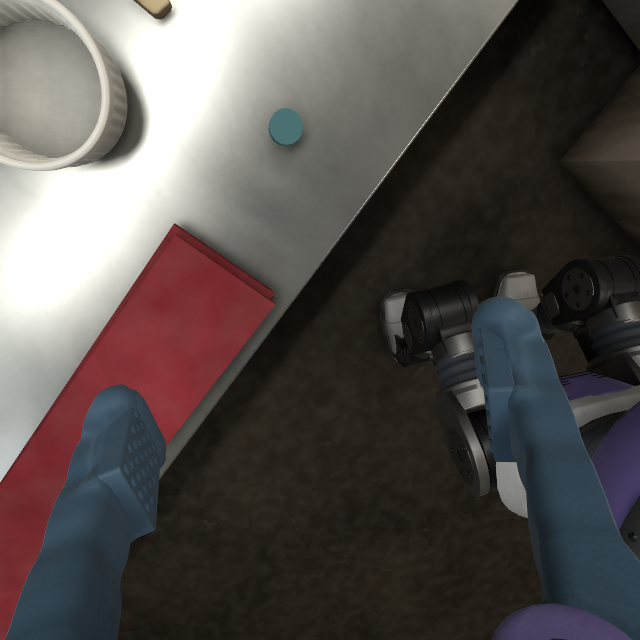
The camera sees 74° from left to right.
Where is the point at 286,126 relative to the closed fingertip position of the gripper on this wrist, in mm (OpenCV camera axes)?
(-19, -146, 144)

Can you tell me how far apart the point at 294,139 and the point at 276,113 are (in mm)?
19

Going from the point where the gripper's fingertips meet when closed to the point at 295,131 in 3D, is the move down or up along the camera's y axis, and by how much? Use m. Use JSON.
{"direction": "up", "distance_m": 0.143}

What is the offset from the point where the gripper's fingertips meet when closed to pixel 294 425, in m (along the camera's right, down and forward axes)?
(-0.072, 0.294, 1.127)

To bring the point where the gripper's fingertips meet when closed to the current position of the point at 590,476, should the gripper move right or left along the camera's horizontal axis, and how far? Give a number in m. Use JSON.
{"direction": "right", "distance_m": 0.047}

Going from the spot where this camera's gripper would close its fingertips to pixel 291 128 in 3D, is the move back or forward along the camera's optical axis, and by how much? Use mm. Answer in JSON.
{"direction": "forward", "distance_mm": 145}

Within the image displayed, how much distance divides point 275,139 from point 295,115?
20 mm

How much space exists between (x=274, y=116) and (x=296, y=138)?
19 millimetres

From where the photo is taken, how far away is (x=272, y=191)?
30.8cm

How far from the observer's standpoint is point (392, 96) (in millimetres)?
299

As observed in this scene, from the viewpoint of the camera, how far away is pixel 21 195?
0.285 meters

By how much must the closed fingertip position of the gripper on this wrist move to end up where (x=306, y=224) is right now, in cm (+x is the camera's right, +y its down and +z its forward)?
(-0.7, -9.1, 18.5)

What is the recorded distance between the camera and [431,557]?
1531mm

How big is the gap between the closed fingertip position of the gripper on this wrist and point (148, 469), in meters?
0.052

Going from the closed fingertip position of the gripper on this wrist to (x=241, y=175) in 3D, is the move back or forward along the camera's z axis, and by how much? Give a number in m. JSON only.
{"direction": "forward", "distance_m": 0.167}

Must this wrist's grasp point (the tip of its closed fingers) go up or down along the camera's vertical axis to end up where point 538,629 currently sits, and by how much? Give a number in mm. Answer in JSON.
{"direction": "down", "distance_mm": 17}

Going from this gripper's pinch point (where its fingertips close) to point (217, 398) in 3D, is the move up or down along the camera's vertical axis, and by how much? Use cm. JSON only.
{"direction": "down", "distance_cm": 4.7}

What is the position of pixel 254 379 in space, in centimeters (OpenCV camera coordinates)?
(-18.4, 16.7, 119.2)

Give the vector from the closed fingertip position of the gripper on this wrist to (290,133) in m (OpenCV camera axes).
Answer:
(-0.016, -0.142, 0.146)

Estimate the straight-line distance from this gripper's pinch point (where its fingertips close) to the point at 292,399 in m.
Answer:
1.120
